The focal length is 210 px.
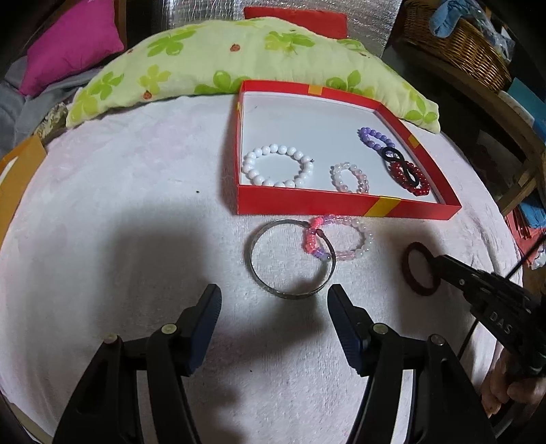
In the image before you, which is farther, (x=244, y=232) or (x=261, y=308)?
(x=244, y=232)

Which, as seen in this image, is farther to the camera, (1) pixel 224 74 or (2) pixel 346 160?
(1) pixel 224 74

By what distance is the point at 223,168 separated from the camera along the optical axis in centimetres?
19.6

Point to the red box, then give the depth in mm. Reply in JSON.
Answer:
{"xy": [307, 203], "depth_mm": 161}

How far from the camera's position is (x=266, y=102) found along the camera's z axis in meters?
0.279

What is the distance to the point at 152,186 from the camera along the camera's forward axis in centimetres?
17.2

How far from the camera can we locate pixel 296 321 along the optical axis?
0.428 feet

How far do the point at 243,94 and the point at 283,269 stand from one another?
290 millimetres

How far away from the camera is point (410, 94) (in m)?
0.325

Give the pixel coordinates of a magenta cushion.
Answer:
[68, 44]

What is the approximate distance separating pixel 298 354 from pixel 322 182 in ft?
0.499

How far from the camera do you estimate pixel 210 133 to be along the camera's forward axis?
0.227 m

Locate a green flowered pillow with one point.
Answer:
[222, 51]

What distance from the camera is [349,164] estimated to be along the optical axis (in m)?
0.214

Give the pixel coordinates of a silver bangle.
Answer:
(254,263)

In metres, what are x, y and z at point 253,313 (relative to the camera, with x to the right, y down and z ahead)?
(-0.013, 0.052, 0.130)

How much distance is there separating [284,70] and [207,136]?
0.202 m

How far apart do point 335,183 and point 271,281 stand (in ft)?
0.384

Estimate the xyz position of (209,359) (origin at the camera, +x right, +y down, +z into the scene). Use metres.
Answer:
(-0.039, 0.078, 0.110)

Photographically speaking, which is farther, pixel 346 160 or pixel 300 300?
pixel 346 160

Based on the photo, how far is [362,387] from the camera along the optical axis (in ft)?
0.355

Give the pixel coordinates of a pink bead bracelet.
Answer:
(362,246)

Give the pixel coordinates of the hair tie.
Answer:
(408, 270)
